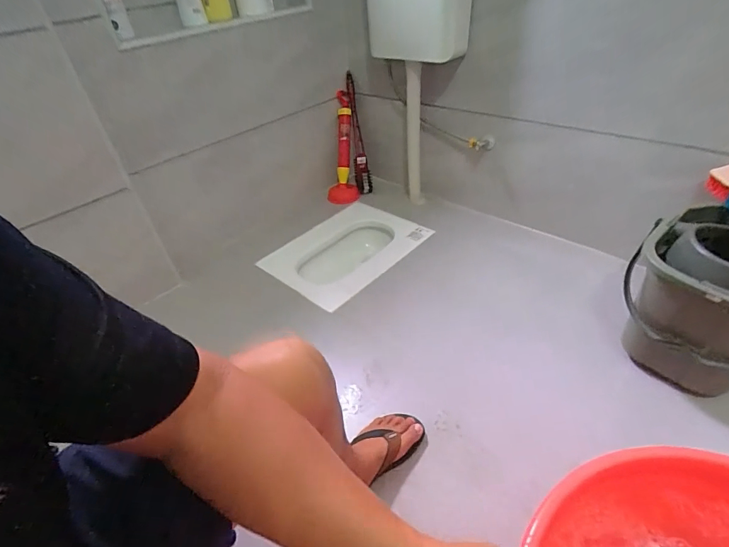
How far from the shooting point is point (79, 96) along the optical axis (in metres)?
0.902

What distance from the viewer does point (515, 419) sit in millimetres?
911

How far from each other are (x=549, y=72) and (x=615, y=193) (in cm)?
50.8

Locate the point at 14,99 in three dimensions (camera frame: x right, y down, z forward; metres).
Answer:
(-0.734, -0.364, 0.821)

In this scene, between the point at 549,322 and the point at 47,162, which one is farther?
the point at 549,322

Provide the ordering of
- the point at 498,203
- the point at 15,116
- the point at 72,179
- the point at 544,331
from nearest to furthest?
the point at 15,116 < the point at 72,179 < the point at 544,331 < the point at 498,203

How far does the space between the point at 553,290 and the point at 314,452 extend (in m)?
1.109

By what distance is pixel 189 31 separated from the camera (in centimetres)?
113.8

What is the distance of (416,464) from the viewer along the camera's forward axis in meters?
0.824

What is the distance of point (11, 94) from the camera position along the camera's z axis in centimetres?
81.9

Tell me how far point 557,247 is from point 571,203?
0.215 m

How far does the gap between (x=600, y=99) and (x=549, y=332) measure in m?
0.679

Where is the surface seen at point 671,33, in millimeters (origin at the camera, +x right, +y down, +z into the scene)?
(730, -570, 927)

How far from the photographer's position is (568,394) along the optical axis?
40.53 inches

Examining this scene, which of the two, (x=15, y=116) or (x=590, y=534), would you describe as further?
(x=15, y=116)

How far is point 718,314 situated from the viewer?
72.5cm

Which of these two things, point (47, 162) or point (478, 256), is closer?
point (47, 162)

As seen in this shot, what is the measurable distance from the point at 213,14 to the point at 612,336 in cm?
145.6

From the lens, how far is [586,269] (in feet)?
4.033

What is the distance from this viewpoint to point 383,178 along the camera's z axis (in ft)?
5.831

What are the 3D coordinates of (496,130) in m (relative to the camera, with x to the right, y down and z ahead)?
(0.441, -0.477, 1.300)

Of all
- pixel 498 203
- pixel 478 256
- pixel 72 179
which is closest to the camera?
pixel 72 179

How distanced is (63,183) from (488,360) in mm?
1133
